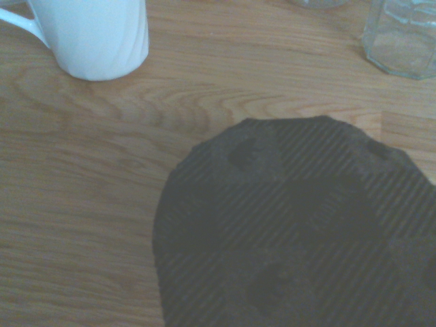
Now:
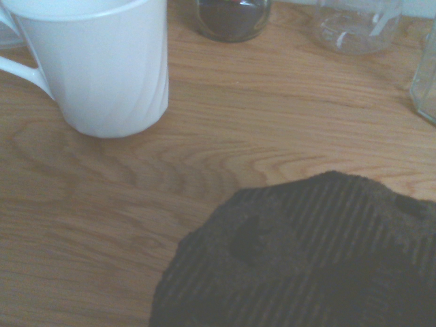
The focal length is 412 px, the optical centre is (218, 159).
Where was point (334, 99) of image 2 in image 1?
[296, 47]
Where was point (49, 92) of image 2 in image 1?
[44, 41]
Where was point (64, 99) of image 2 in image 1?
[57, 45]
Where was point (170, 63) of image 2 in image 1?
[152, 17]
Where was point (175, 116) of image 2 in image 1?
[156, 63]
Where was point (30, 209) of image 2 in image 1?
[32, 138]
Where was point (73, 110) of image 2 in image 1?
[66, 54]
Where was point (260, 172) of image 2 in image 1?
[227, 109]
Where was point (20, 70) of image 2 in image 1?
[19, 20]
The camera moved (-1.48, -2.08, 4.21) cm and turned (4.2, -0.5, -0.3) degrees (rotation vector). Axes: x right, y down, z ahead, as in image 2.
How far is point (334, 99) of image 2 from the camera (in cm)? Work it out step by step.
Same point in image 1: (296, 47)
Lens distortion: small
Corrected for the turn = (296, 47) rotated by (-4.2, 0.5, 0.3) degrees = (299, 79)
Parallax in x = 299 - 334 = -35 px
Pixels from centre = 299 - 218 = 81 px
Depth = (focal length * move right - pixels from centre * move ahead) / parallax = (412 * (-1.48) - 81 * 4.21) / (-35) = (-609.76 - 341.01) / (-35) = -950.77 / (-35) = 27.2 cm
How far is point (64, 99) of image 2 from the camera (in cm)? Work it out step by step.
Same point in image 1: (57, 45)
Lens distortion: small
Corrected for the turn = (57, 45) rotated by (-4.2, 0.5, 0.3) degrees = (64, 76)
Parallax in y = 76 - 99 = -23 px
Pixels from centre = 76 - 159 = -83 px
Depth = (focal length * move down - pixels from centre * move ahead) / parallax = (412 * (-2.08) - (-83) * 4.21) / (-23) = (-856.96 - (-349.43)) / (-23) = -507.53 / (-23) = 22.1 cm
